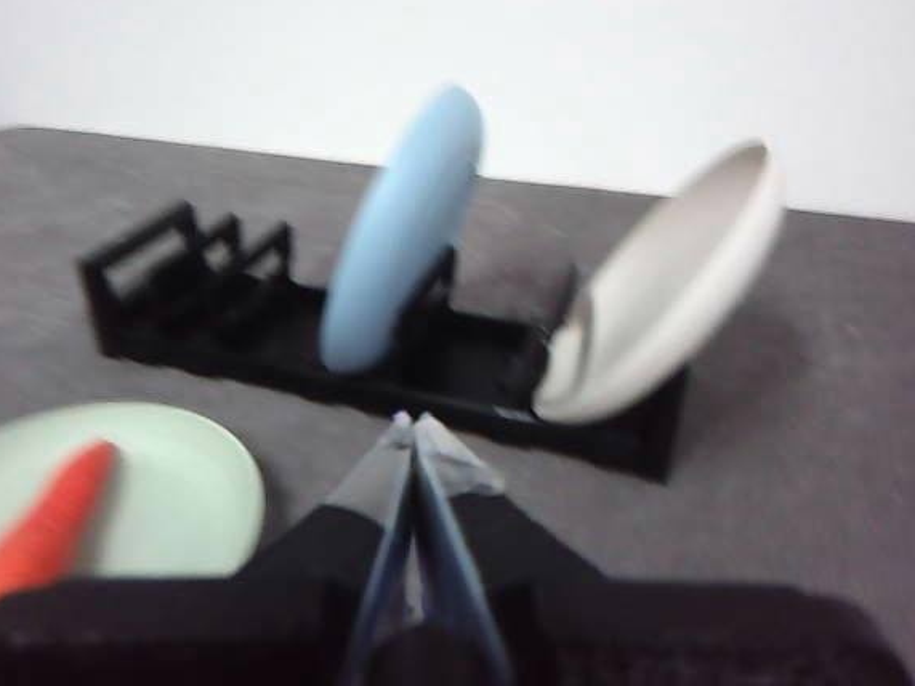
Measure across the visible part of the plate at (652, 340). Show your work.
Real size ≈ 17.7 cm
Edges: (553, 420), (772, 164)
Size in pixels = sqrt((772 - 553)^2 + (420 - 164)^2) = 337 px
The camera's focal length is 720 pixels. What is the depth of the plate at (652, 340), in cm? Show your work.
Distance from the camera = focal length * real size / size in pixels = 720 * 17.7 / 337 = 37.8 cm
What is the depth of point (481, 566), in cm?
8.3
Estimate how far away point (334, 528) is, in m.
0.090
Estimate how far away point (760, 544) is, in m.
0.379
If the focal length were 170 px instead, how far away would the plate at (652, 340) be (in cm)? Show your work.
Distance from the camera = focal length * real size / size in pixels = 170 * 17.7 / 337 = 8.9 cm
